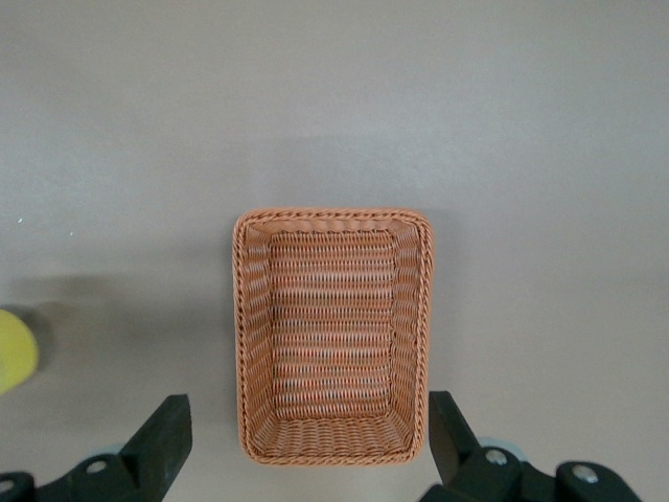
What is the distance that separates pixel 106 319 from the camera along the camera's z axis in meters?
0.565

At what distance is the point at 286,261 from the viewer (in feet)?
1.826

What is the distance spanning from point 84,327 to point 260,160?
1.130 feet

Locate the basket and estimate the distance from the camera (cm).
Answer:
(332, 335), 56.9 cm

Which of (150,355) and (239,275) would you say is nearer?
(239,275)

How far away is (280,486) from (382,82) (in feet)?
1.947

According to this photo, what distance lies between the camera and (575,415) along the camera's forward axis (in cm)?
59.2

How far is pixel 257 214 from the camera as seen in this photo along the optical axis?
492mm

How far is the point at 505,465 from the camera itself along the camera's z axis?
100 millimetres

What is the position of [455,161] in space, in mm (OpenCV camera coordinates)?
(157, -121, 538)

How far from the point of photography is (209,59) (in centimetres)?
51.7

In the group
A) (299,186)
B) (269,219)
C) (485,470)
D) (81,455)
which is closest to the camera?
(485,470)

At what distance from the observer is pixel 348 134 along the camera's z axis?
0.532 metres

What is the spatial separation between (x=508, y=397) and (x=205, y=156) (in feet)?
1.793

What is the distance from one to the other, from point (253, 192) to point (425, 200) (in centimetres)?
23.2

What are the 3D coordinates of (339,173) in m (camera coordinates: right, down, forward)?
(0.003, -0.106, 0.539)

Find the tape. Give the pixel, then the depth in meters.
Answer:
[16,350], 0.519 meters

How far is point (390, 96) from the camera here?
52.5 centimetres
